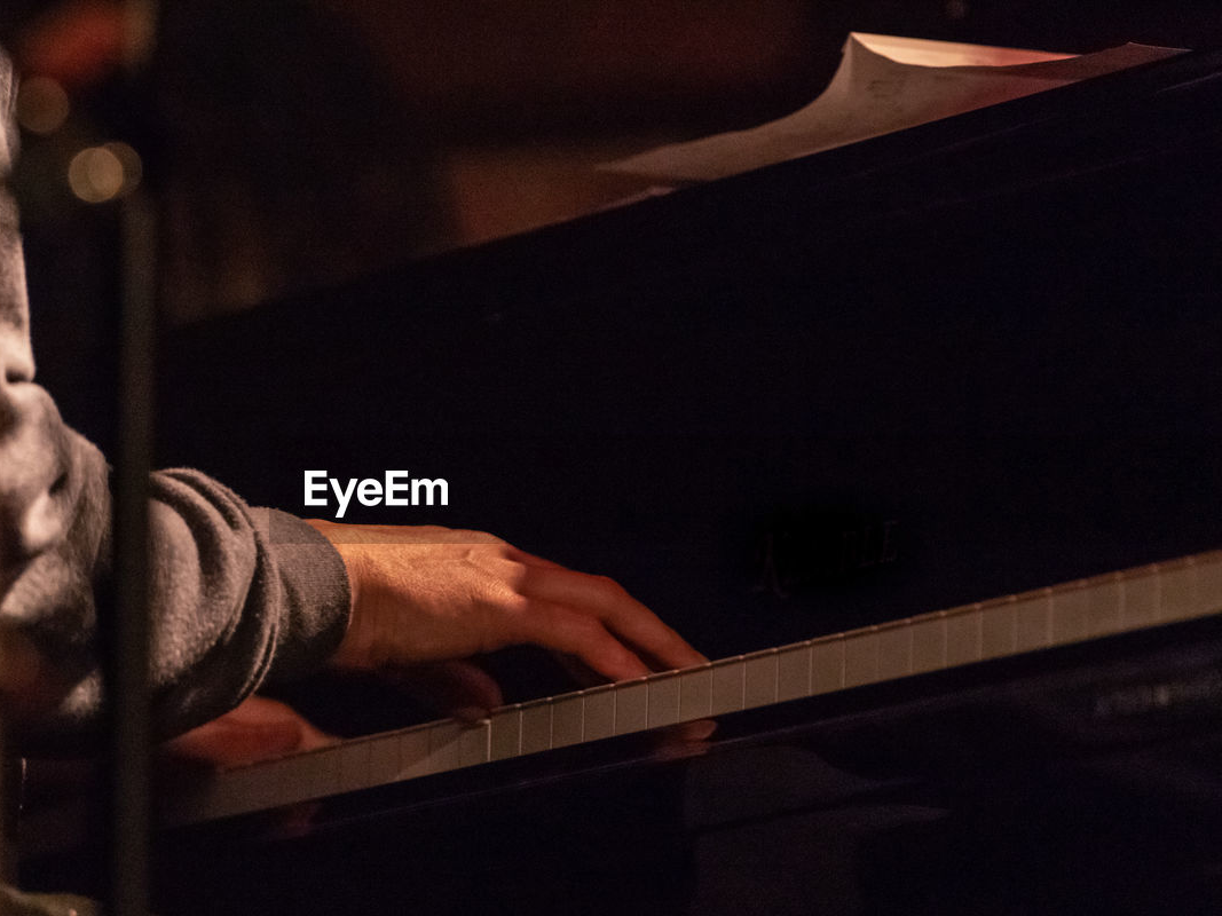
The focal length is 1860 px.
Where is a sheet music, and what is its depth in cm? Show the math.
Position in the image: (883, 100)
Opposite edges: (607, 171), (1179, 52)
Span in pixels = √((1179 − 607)² + (171 − 52)²) = 584 px
Real span ≈ 28.0 cm
Distance = focal length × real span / span in pixels = 1860 × 28.0 / 584 = 89.2 cm
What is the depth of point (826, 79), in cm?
89.2
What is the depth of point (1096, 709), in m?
0.867
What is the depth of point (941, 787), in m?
0.880
